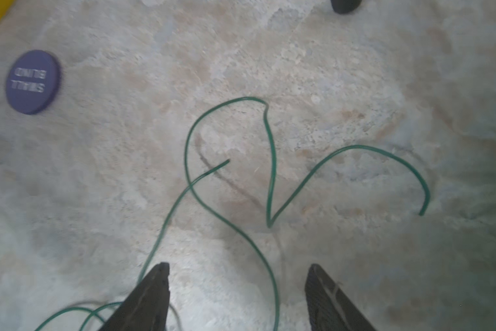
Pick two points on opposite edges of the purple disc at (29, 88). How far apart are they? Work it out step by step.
Real size ≈ 4.9 cm
Edges: (21, 112), (44, 51)
Size in the image = √((44 - 21)² + (112 - 51)²) = 65 px
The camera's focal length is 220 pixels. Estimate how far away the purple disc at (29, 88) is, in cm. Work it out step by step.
Depth = focal length · real size / size in the image = 220 · 4.9 / 65 = 16.6 cm
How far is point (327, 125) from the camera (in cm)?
13.3
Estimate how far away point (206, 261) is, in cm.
13.4
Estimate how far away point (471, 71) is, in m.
0.124
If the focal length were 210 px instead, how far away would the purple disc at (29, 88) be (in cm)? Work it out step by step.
Depth = focal length · real size / size in the image = 210 · 4.9 / 65 = 15.8 cm
